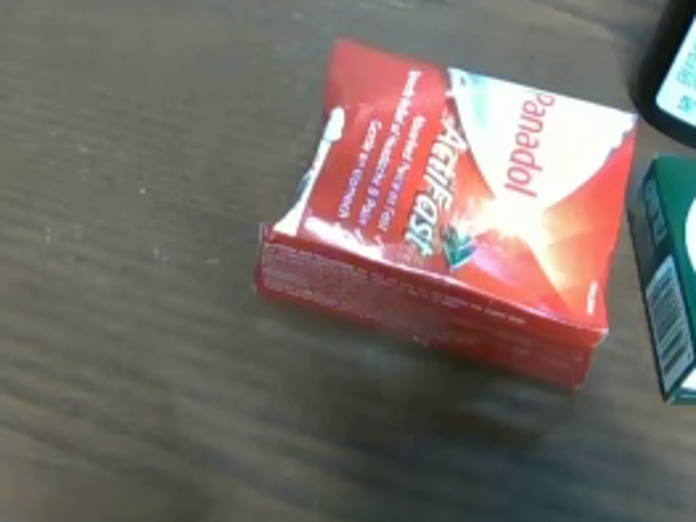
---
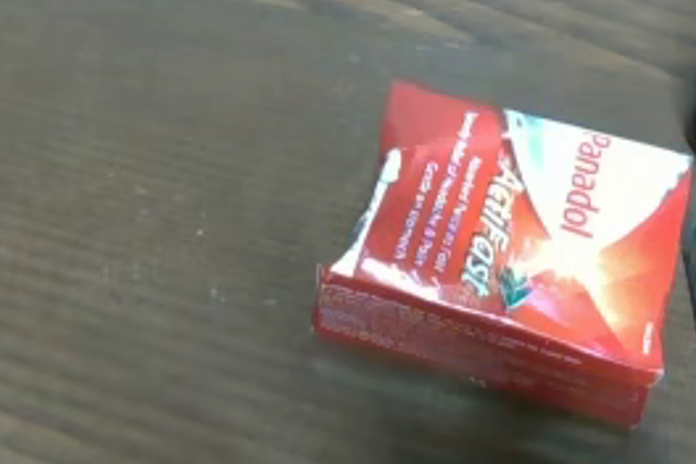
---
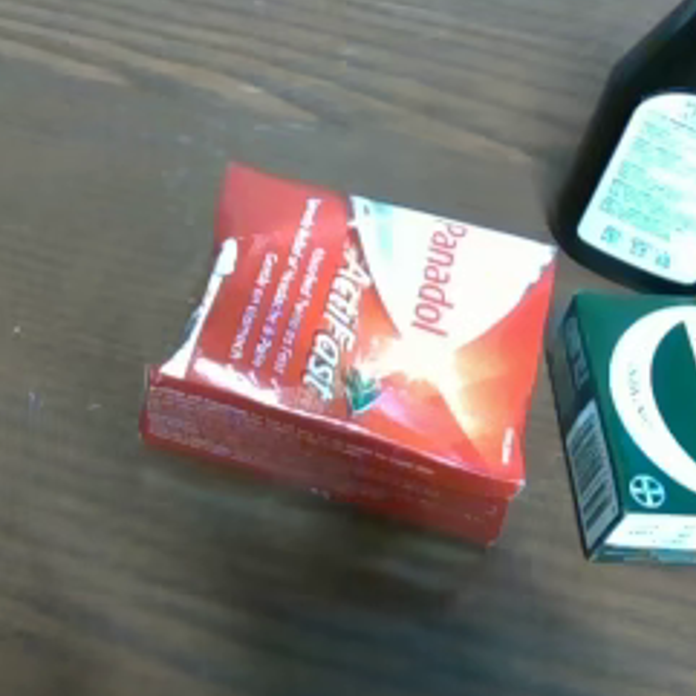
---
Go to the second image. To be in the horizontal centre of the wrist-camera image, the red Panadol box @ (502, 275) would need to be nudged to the left.
